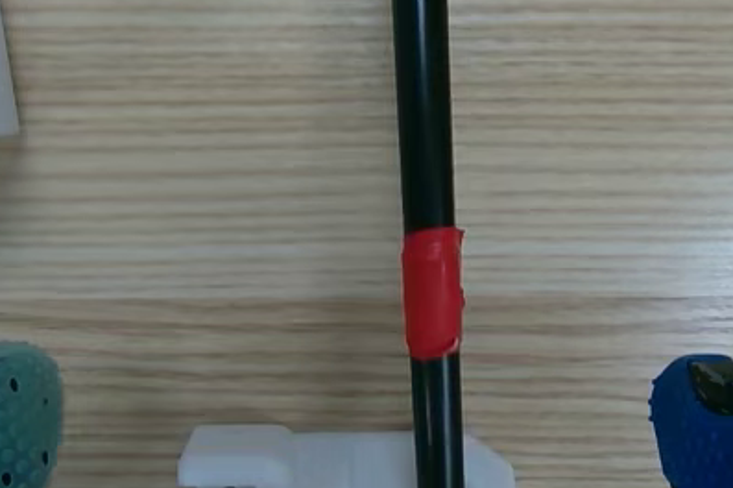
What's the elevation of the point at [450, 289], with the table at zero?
29 millimeters

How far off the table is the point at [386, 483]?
17 millimeters

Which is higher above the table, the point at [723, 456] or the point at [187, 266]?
the point at [723, 456]

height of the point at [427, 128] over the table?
25 millimeters

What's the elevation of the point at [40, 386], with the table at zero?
79 millimeters

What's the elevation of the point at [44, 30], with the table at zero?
0 millimeters

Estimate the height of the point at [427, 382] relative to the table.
32 millimeters

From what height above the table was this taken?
180 millimeters

